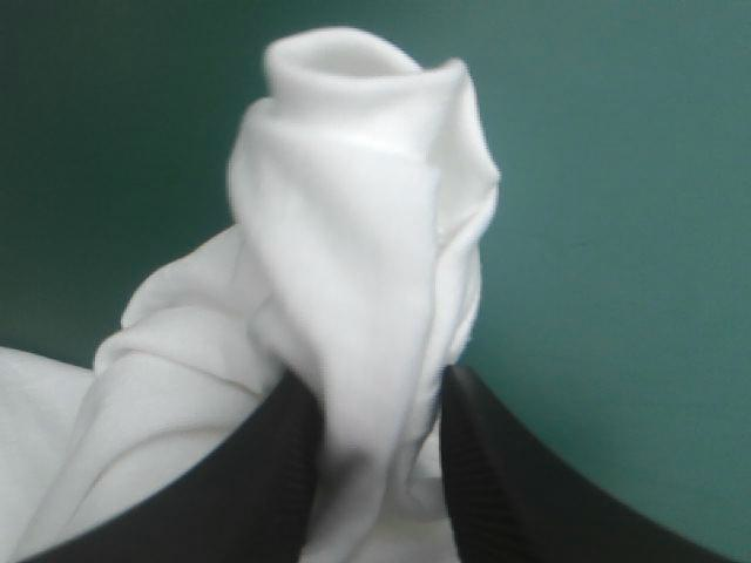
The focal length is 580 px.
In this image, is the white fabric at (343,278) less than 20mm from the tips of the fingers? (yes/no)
no
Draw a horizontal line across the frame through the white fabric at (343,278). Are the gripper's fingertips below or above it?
below
